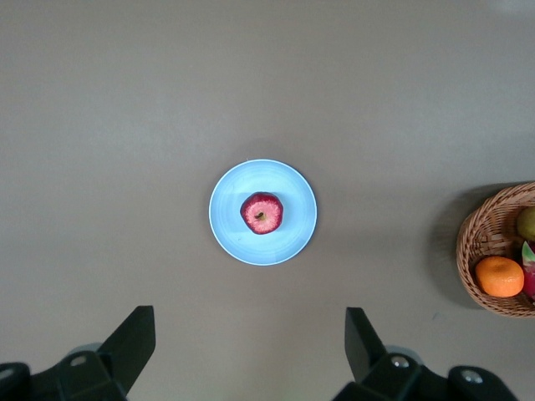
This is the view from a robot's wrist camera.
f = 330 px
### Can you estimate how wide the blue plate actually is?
Around 19.8cm

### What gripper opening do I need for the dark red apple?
Around 6.7cm

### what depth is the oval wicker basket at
Around 60.8cm

